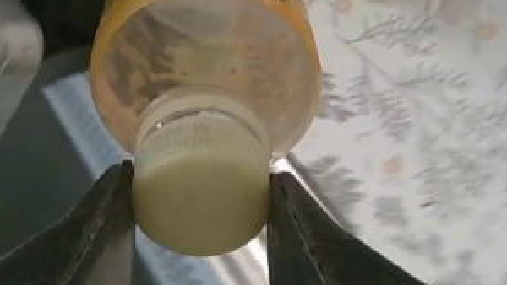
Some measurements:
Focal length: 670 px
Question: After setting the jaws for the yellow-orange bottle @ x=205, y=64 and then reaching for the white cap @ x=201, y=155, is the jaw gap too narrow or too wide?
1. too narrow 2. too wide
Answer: 2

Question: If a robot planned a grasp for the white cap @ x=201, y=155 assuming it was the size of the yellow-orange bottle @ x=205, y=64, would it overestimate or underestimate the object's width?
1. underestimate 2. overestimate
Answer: 2

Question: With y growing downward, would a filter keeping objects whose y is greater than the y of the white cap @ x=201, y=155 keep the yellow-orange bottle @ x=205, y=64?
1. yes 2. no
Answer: 2

